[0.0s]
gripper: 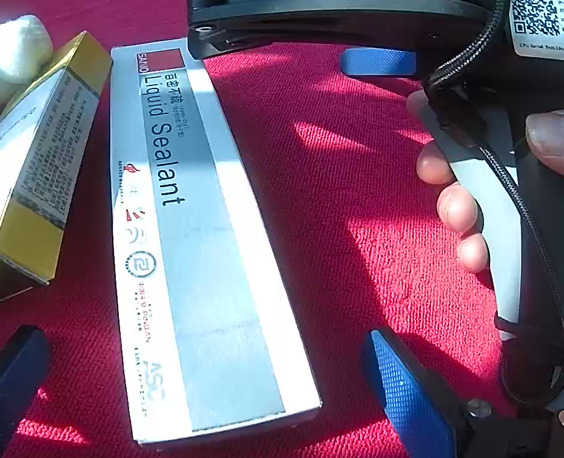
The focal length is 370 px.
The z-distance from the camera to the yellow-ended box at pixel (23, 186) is eight centimetres.
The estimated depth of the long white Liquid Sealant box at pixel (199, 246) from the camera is ten centimetres.
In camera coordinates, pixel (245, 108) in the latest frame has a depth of eighteen centimetres.
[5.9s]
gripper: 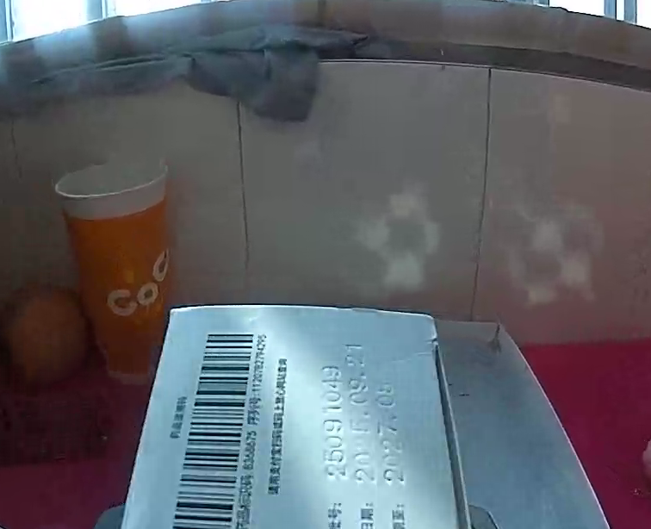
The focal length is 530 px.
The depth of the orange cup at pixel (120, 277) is thirty-six centimetres.
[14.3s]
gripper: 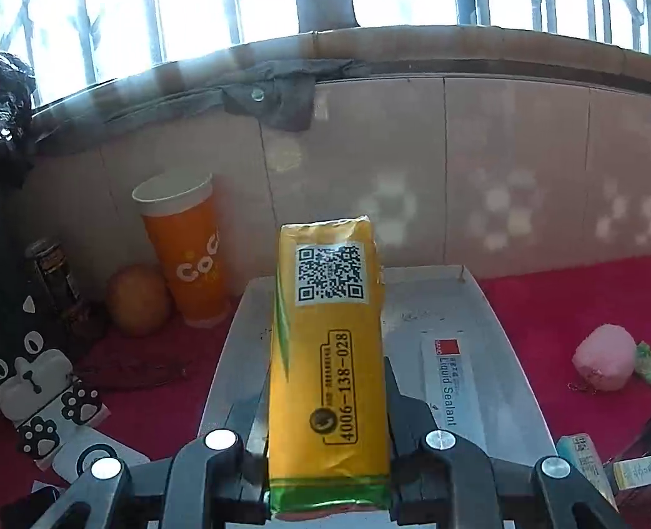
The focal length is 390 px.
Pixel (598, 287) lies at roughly forty-two centimetres from the camera.
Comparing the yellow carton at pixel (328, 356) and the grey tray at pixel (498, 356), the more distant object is the grey tray.
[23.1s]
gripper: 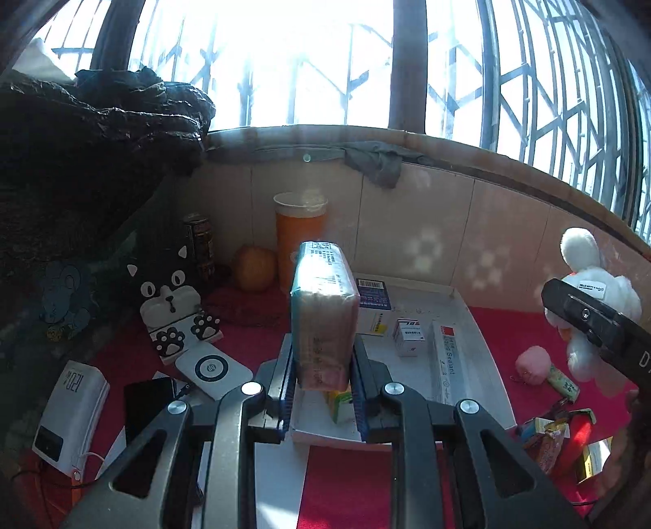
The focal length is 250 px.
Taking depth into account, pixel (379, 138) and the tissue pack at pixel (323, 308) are thirty-nine centimetres apart.
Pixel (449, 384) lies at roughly twenty-five centimetres from the camera.
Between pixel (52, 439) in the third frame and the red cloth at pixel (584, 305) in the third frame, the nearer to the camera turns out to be pixel (52, 439) in the third frame.
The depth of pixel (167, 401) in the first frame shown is seven centimetres.
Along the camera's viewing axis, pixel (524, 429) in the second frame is thirty-three centimetres out.
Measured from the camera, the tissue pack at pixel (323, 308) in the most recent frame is nine centimetres away.
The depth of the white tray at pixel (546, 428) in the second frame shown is thirty-two centimetres.
